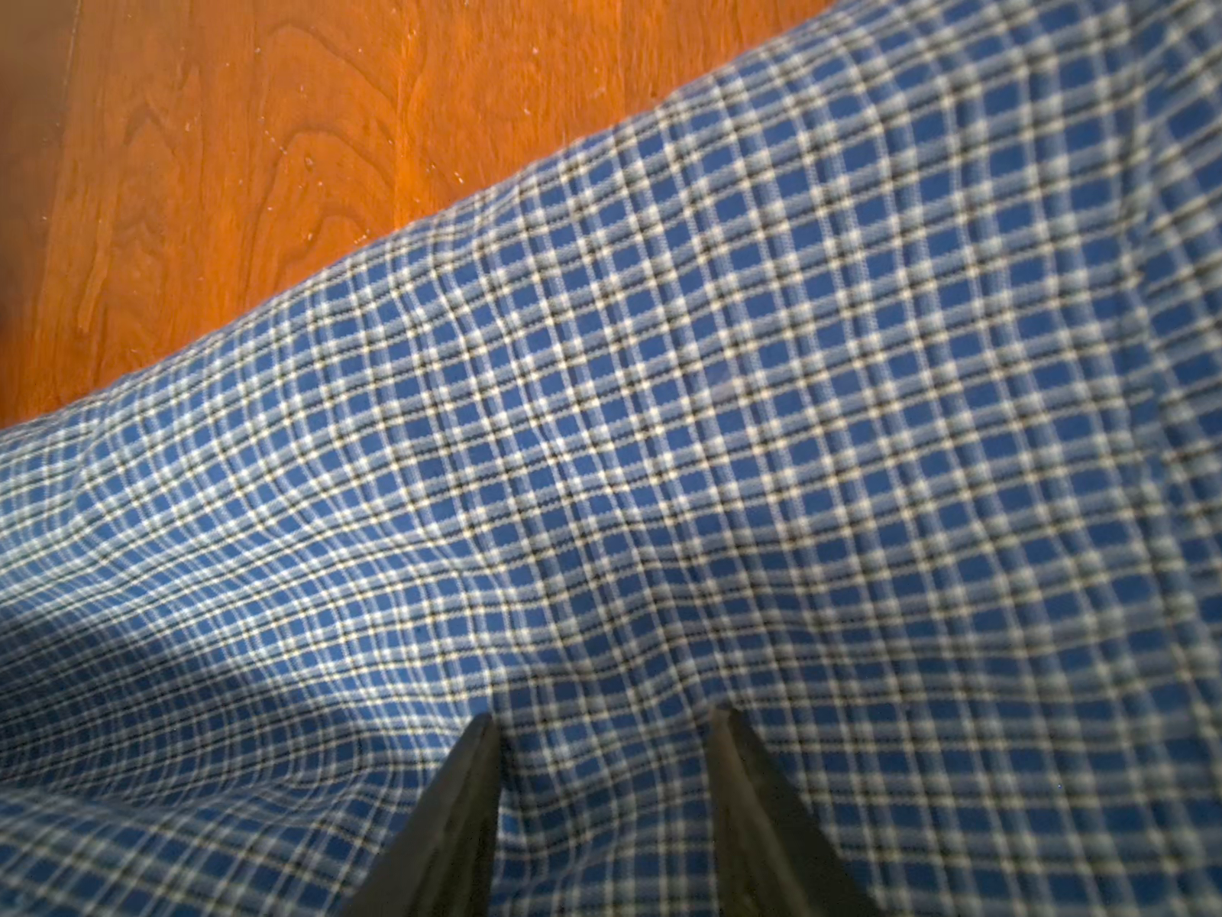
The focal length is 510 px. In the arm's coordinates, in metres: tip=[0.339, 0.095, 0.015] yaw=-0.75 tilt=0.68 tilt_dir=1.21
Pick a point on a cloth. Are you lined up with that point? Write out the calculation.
Cloth: at (850, 415)
Going straight down, the gripper lands at: (608, 742)
Gap right in the picture ≈ 0.044 m
Gap up in the picture ≈ 0.053 m
Picture right, in the arm's axes = (cos(yaw), sin(yaw)) = (cos(-0.75), sin(-0.75)) = (0.732, -0.682)
Picture up, in the arm's axes = (-sin(yaw), cos(yaw)) = (0.682, 0.732)
Move = gap right × picture right + gap up × picture up = 0.044 × (0.732, -0.682) + 0.053 × (0.682, 0.732) = (0.068, 0.009) m
Target = tip + move = (0.339, 0.095) + (0.068, 0.009) = (0.407, 0.104) m
Length of the move = √(0.068² + 0.009²) = 0.069 m
Lined up (within 0.02 m)? 0.069 ≥ 0.02, so no
